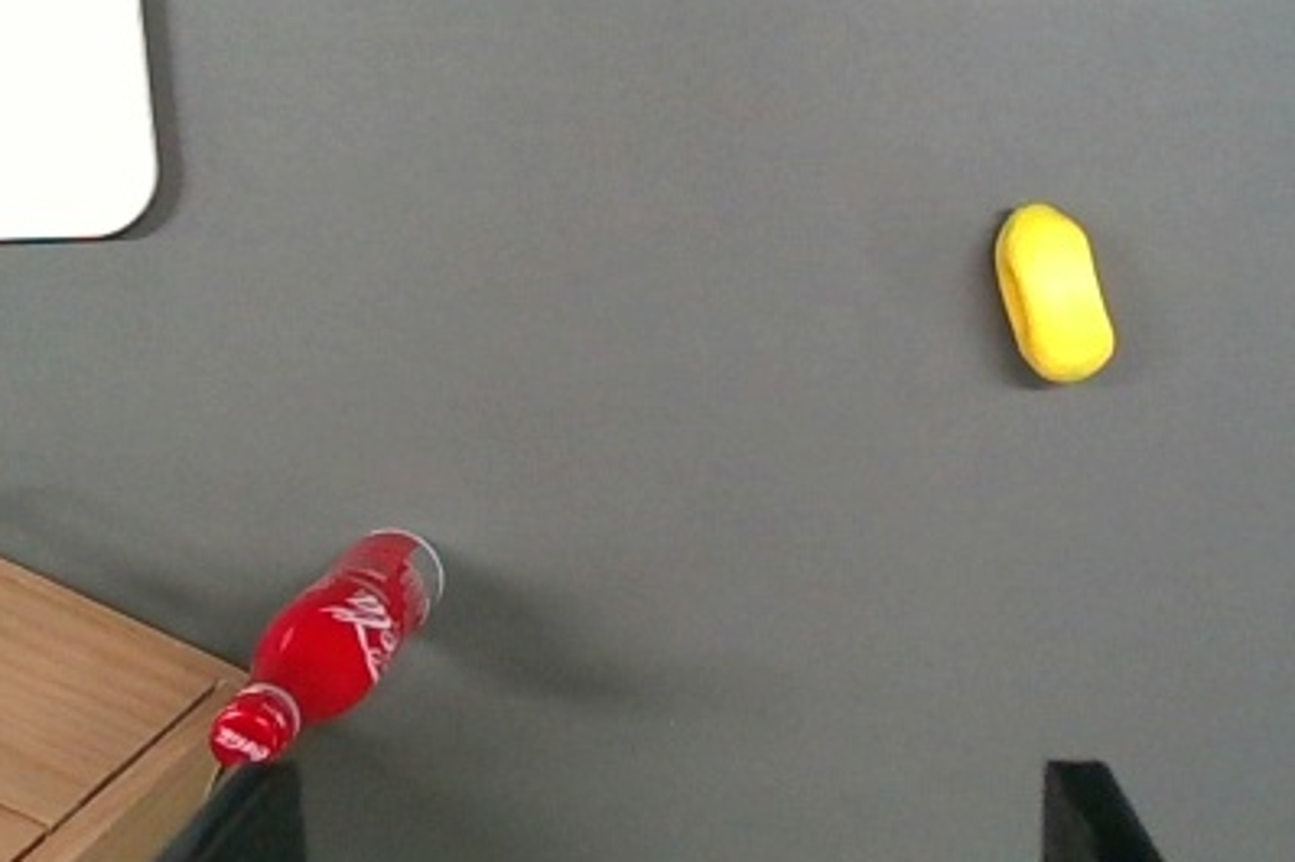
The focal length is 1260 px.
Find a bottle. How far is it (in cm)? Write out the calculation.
Pixel: (343, 629)
Edges: (285, 613), (365, 694)
Size in pixels = sqrt((365 - 285)**2 + (694 - 613)**2) = 114 px
Physical size ~ 5.0 cm
Depth = focal length * physical size / size in pixels = 1260 * 5.0 / 114 = 55.3 cm
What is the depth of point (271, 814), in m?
0.130
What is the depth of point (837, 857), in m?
0.674
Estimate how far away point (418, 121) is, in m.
0.614
